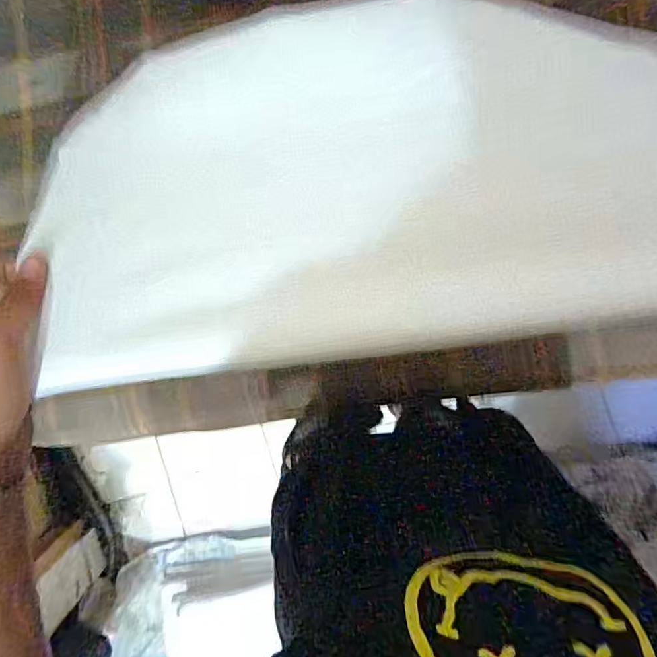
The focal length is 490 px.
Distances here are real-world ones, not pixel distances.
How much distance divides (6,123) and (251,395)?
0.456 meters

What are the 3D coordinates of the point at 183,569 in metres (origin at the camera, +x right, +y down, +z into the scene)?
(-0.414, 0.653, 1.427)

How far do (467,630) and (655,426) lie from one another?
4.563ft

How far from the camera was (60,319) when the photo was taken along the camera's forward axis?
0.312 meters

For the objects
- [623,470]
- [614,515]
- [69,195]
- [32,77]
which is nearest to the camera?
[69,195]

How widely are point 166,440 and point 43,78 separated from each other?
104.9 cm

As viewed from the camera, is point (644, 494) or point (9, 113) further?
point (644, 494)

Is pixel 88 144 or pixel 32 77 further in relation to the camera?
pixel 32 77

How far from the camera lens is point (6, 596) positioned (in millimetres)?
298

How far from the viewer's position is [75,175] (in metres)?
0.335

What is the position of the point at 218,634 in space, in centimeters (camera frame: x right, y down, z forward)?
(-30.8, 80.6, 141.4)

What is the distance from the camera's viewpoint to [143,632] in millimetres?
1462

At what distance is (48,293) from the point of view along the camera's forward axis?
306 millimetres

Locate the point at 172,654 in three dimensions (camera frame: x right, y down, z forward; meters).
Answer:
(-0.430, 0.854, 1.401)

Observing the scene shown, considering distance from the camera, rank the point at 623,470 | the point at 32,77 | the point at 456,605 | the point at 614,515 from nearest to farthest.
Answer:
1. the point at 456,605
2. the point at 32,77
3. the point at 614,515
4. the point at 623,470

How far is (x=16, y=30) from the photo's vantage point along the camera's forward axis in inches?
20.94

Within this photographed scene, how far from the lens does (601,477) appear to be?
4.471 ft

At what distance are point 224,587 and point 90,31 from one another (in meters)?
1.388

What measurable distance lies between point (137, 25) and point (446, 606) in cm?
66.0

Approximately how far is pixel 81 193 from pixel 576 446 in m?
1.448

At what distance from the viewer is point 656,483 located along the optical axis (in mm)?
1304

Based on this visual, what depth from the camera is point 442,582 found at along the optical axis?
0.314 m

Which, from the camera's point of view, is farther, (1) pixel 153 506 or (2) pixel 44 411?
(1) pixel 153 506
